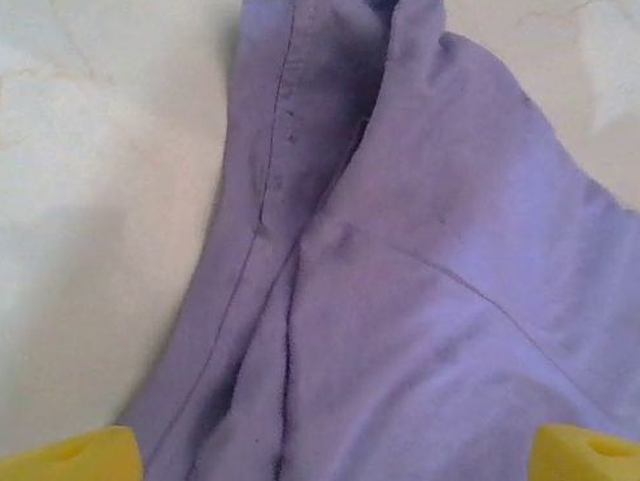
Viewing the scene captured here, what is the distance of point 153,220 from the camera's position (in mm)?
165

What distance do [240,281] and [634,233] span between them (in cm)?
19.5

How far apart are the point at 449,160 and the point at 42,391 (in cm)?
15.4

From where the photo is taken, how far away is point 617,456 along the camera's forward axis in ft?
0.243

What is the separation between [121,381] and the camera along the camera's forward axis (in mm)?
160

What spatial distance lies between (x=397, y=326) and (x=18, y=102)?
0.485 feet

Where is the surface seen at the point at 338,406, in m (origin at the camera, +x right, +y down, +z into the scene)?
(0.007, 0.063, 0.192)

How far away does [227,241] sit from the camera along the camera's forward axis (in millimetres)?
175

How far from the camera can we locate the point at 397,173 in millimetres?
179

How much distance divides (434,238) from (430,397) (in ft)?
0.218

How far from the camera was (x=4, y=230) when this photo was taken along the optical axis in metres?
0.147

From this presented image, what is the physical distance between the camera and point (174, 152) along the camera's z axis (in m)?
0.168

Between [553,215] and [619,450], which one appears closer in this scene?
[619,450]

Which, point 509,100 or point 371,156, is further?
point 509,100

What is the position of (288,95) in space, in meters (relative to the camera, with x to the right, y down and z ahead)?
(-0.011, -0.052, 0.185)

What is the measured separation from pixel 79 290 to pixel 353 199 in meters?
0.093

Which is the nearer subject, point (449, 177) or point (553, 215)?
point (449, 177)

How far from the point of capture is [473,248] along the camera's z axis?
7.93 inches

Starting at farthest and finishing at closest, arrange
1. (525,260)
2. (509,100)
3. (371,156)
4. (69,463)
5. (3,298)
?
(525,260) → (509,100) → (371,156) → (3,298) → (69,463)

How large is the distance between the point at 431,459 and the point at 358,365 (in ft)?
0.174

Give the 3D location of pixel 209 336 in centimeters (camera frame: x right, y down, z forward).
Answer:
(-3.7, 3.2, 17.2)

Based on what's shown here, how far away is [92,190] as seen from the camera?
0.516 ft

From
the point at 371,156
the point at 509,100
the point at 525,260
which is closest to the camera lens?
the point at 371,156
